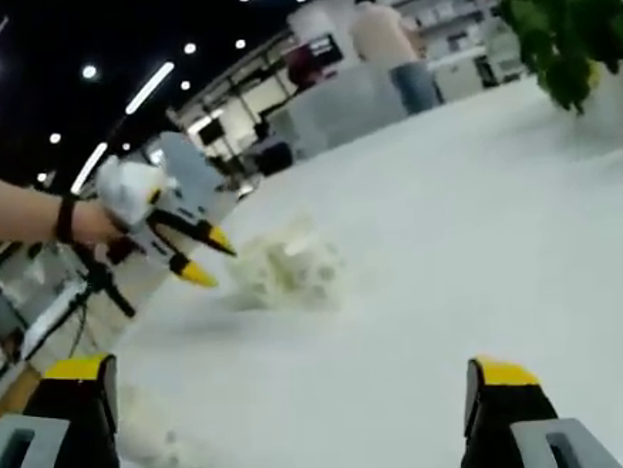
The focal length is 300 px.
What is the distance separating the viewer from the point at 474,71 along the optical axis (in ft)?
6.92

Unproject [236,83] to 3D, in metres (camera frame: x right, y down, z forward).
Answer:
(-1.350, -2.812, 5.003)

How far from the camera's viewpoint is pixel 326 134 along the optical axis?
1160 millimetres

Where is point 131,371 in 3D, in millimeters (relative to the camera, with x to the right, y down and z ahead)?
(-317, 251, 430)

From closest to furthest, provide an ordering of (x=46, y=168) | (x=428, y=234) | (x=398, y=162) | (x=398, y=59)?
(x=428, y=234) → (x=398, y=162) → (x=398, y=59) → (x=46, y=168)

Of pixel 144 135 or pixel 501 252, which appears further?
pixel 144 135

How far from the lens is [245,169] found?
5050 mm

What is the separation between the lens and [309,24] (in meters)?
4.19

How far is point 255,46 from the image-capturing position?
4779 millimetres

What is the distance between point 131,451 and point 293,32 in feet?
18.14

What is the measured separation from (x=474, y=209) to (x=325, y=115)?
2.940 feet

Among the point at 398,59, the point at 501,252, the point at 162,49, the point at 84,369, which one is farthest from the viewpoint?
the point at 162,49

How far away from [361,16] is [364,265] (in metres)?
2.32

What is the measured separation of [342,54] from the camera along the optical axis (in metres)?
2.72

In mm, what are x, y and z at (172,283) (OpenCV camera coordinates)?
(-364, 134, 733)

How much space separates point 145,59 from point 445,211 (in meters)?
4.68

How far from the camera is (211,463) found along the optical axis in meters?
0.22

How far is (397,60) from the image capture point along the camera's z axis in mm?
1936

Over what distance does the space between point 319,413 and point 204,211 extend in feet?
0.95

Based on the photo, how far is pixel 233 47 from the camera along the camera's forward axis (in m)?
4.56

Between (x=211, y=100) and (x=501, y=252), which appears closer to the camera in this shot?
(x=501, y=252)

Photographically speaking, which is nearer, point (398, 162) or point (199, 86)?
point (398, 162)

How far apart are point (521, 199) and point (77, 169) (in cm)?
658.1
